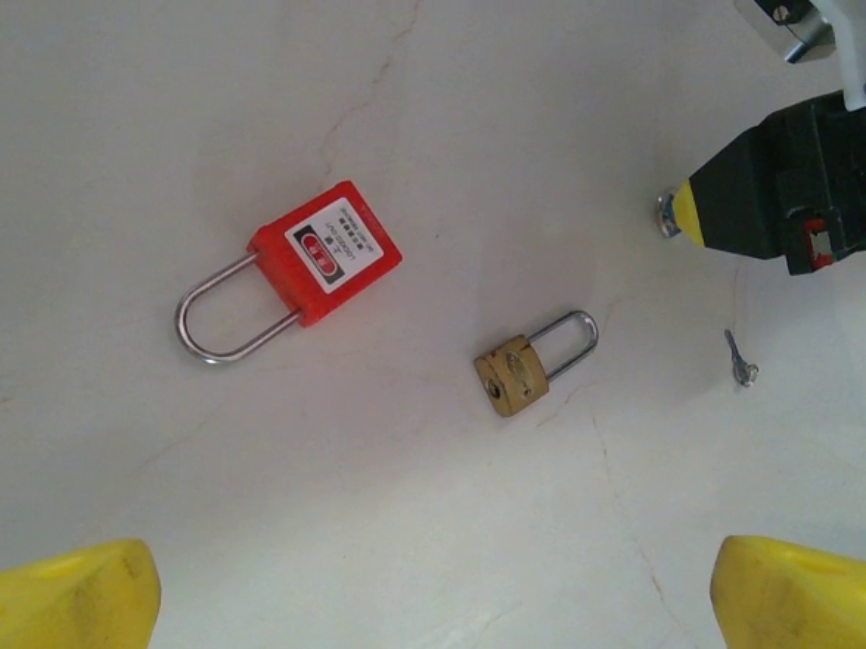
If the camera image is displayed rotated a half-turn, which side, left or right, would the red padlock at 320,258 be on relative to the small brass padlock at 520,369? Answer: right
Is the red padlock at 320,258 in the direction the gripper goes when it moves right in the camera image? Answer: no
